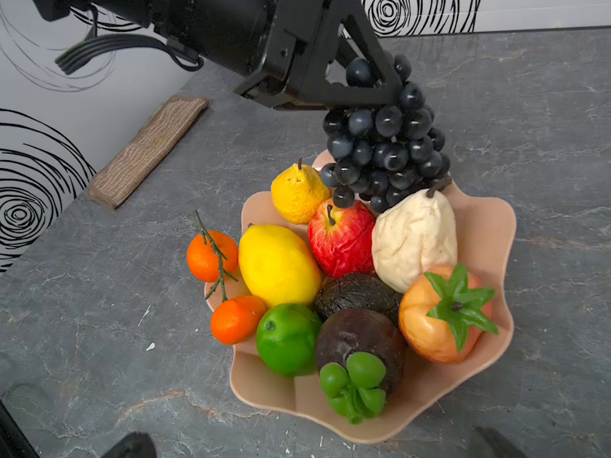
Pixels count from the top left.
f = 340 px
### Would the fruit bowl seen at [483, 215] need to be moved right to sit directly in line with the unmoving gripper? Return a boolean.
false

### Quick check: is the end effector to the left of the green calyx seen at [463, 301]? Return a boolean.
true

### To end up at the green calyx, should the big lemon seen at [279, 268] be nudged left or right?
right

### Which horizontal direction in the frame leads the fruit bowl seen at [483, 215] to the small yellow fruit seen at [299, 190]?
left

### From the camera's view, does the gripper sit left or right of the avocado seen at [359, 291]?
left

